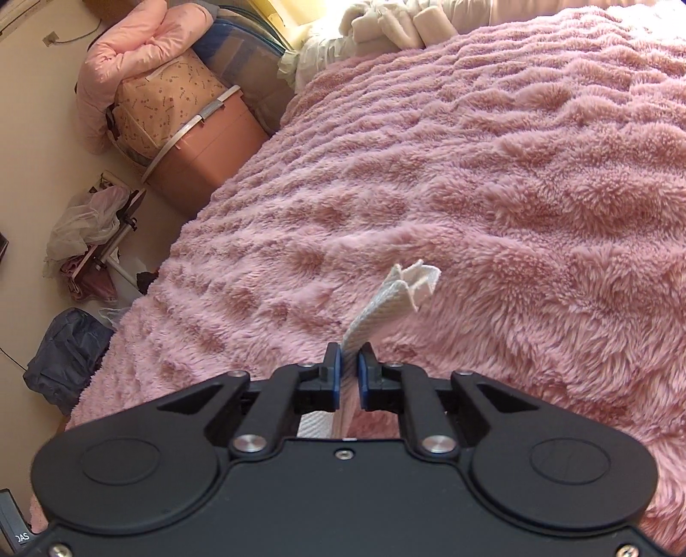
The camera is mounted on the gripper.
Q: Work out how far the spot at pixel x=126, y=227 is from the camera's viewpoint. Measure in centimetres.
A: 124.1 cm
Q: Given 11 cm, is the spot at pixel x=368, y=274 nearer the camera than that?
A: nope
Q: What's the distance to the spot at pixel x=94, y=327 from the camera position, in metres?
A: 1.165 m
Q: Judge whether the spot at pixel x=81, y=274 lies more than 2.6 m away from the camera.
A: nope
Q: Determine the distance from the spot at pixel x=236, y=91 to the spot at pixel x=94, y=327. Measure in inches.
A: 49.8 in
